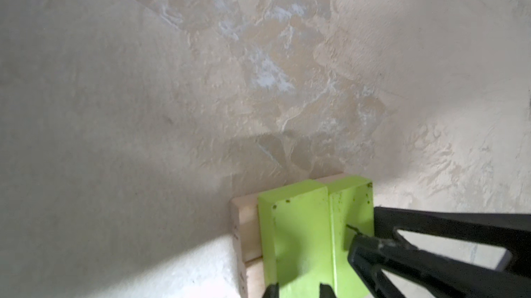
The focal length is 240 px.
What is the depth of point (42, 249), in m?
0.08
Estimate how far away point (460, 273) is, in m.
0.08
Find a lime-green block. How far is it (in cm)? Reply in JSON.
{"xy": [293, 207], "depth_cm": 10.2}
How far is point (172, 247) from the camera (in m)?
0.10
